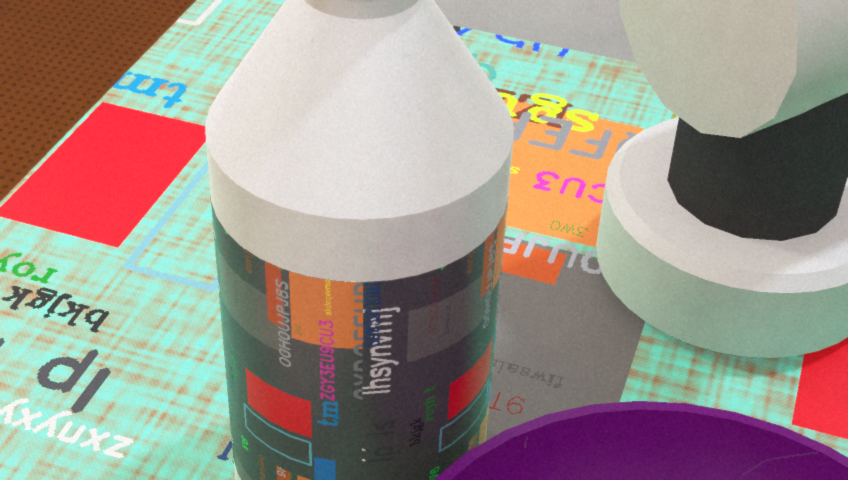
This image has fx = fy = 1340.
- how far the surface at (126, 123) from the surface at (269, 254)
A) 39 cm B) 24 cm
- B
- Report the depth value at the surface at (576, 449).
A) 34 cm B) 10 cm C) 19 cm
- A
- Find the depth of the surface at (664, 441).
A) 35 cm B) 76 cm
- A
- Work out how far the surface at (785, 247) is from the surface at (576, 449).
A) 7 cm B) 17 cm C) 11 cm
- C
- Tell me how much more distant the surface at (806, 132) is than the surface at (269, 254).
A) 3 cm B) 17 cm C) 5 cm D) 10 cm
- D
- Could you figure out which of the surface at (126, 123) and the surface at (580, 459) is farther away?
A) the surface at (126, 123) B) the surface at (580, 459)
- A
